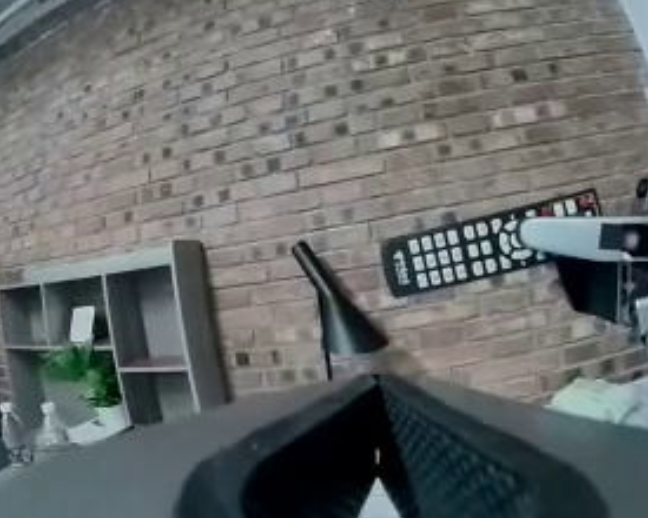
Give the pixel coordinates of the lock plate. I'd need a view that shows the lock plate, and this one doesn't.
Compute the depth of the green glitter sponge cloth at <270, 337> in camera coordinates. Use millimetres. The camera can't see the green glitter sponge cloth from here.
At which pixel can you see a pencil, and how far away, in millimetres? I'd need a view that shows the pencil, and this one doesn't.
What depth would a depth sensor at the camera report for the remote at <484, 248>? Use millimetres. 257 mm
